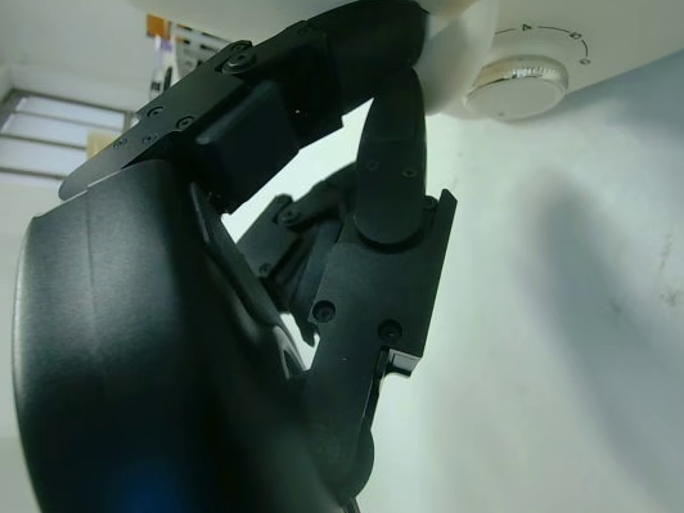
Estimate depth: the dial.
10.3 cm
please estimate depth for point (592, 403)
11.4 cm
What is the distance between the camera and point (619, 298)?
10.8 cm
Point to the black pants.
I can't find the black pants in this picture.
